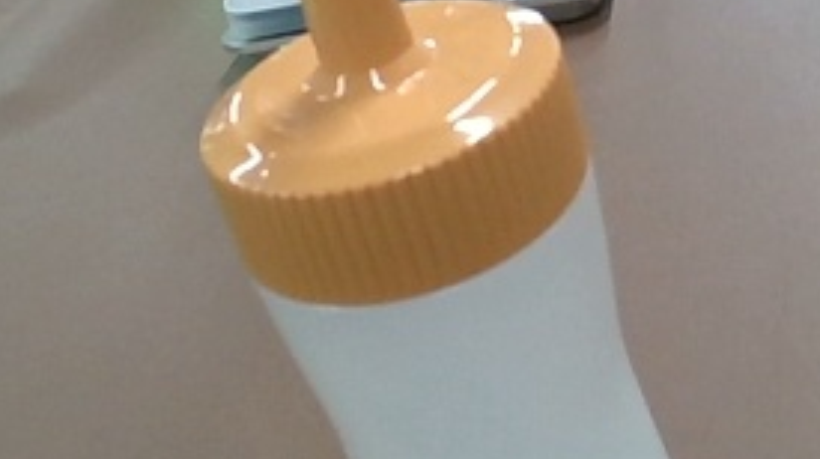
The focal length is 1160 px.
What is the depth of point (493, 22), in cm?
16.5
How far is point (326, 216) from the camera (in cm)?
14.4
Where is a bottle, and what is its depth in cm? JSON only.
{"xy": [398, 165], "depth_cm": 14.1}
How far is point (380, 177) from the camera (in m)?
0.141
